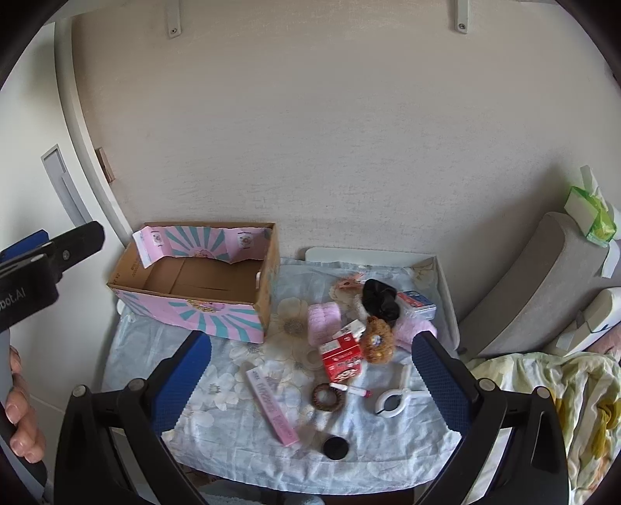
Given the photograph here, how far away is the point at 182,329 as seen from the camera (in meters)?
0.38

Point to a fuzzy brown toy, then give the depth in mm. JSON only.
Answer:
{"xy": [377, 342], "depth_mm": 323}

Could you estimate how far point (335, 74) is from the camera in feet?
0.73

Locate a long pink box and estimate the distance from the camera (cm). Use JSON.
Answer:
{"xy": [271, 406], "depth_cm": 28.9}

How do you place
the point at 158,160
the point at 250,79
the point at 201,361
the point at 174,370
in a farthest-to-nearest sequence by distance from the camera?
the point at 158,160 > the point at 250,79 > the point at 201,361 > the point at 174,370

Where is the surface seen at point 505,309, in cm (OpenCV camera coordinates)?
(43.4, 9.9, 38.9)

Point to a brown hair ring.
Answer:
[325,396]

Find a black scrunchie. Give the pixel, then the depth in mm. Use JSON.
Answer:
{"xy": [380, 297], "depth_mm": 368}

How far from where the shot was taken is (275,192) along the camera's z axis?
373 millimetres

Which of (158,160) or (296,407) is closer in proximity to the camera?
(296,407)

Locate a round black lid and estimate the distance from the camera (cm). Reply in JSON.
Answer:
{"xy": [336, 446], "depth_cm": 23.7}

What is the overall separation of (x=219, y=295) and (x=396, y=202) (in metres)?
0.35

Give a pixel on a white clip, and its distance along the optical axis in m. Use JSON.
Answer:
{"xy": [392, 400], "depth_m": 0.294}

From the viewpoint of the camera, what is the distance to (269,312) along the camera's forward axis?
38.6 centimetres

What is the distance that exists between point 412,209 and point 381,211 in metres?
0.06

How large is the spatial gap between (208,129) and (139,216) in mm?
287

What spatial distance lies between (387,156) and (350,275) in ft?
0.74

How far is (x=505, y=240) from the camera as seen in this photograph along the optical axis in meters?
0.38

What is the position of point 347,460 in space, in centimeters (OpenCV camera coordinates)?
(5.2, 26.8, 24.1)

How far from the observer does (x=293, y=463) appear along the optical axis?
0.24 m

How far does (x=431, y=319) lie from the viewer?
0.34 metres

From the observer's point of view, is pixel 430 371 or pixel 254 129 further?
pixel 254 129

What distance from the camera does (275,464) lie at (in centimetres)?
24.0
